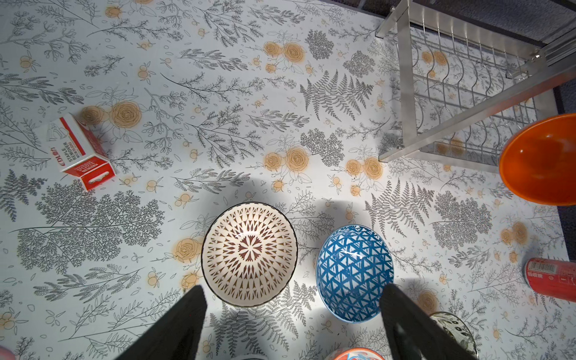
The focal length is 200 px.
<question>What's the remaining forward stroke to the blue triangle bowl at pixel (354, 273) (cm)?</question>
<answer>15.9 centimetres</answer>
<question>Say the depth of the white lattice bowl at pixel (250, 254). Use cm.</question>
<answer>28.7 centimetres</answer>
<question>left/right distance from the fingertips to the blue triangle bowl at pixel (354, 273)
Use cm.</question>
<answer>Right by 10.0 centimetres</answer>
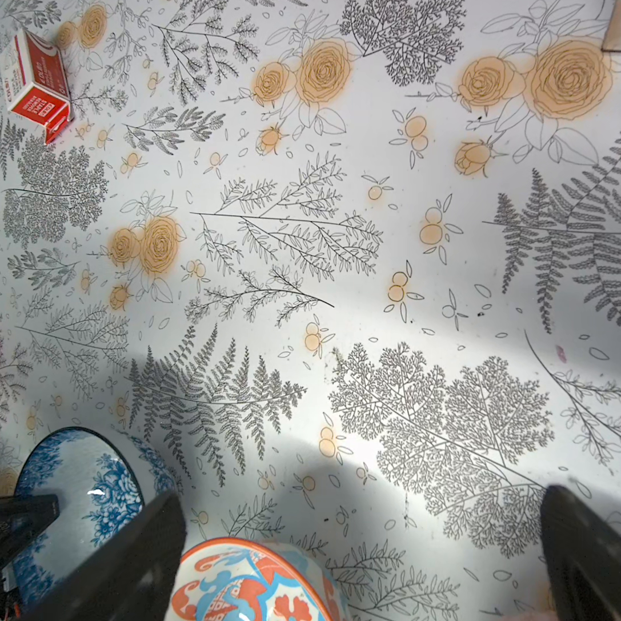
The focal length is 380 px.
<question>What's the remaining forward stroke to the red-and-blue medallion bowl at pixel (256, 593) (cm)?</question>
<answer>6.8 centimetres</answer>
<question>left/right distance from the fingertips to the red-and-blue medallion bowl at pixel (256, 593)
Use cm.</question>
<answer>Left by 6.3 centimetres</answer>
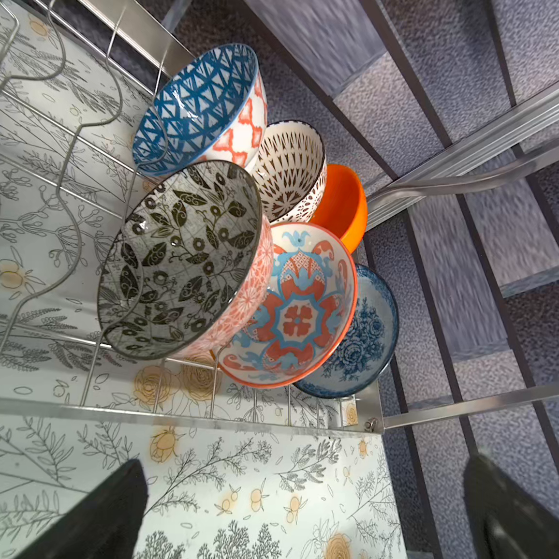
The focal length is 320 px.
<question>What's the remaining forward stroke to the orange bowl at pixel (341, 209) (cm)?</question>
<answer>29.1 centimetres</answer>
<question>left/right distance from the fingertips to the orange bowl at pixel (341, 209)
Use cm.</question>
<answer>Right by 4.0 centimetres</answer>
